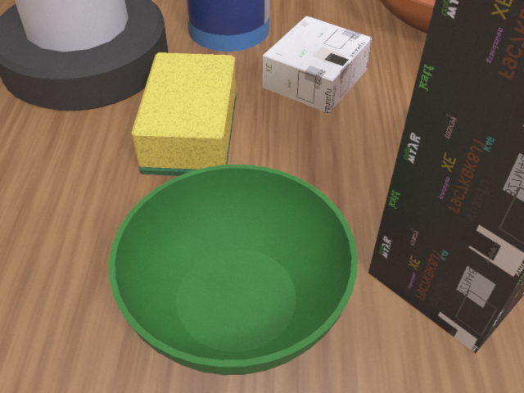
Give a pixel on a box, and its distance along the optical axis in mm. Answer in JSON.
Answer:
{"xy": [316, 63], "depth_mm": 406}

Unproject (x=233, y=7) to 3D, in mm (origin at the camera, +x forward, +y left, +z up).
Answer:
(440, 22, 145)

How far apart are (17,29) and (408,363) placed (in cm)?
35.6

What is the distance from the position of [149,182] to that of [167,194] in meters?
0.067

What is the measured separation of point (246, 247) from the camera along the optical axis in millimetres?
327

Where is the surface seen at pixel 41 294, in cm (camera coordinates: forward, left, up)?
(31.3, 12.0, -5.3)

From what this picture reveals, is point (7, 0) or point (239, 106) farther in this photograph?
point (7, 0)

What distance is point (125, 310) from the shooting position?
0.832ft

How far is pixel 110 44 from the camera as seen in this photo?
16.24 inches

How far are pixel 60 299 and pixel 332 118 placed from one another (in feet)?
0.722

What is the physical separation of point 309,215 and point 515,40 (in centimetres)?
15.0

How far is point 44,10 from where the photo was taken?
15.11 inches

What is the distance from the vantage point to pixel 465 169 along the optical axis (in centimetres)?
23.0

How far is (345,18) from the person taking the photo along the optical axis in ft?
1.652

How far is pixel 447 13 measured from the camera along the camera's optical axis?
0.199 metres

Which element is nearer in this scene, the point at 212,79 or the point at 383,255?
the point at 383,255

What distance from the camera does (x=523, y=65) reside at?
0.188 m

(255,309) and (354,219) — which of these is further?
(354,219)
